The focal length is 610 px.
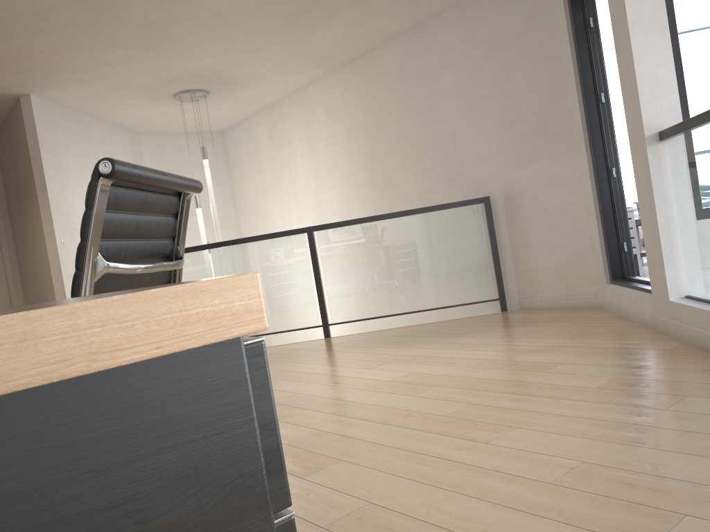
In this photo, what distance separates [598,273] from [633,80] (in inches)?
66.5

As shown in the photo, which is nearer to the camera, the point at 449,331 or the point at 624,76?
the point at 624,76

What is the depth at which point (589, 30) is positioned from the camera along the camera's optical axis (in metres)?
4.31

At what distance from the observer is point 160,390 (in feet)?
1.24

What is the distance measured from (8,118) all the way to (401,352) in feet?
16.3

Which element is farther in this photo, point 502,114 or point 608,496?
point 502,114

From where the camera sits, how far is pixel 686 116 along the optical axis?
130 inches

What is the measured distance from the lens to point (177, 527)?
1.24 ft

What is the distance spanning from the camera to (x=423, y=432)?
239 centimetres

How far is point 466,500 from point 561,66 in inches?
152

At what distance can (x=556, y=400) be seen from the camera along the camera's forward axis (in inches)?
99.2

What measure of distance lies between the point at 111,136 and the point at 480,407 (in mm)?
6247

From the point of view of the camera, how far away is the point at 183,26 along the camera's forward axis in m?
4.87

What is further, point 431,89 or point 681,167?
point 431,89

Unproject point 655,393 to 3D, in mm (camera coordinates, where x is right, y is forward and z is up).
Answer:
(1173, 2399, -499)

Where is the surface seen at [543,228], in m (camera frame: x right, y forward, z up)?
(1.53, 4.98, 0.30)

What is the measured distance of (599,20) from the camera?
7479 mm

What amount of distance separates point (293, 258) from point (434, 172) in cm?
157

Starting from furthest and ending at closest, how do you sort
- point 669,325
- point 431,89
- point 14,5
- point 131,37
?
point 431,89 → point 131,37 → point 14,5 → point 669,325

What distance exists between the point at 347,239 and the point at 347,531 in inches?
153

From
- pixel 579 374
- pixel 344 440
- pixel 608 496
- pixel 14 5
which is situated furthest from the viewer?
pixel 14 5

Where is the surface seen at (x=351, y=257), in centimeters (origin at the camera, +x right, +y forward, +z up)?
(-3, 543, 8)

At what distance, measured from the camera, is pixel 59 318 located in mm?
344
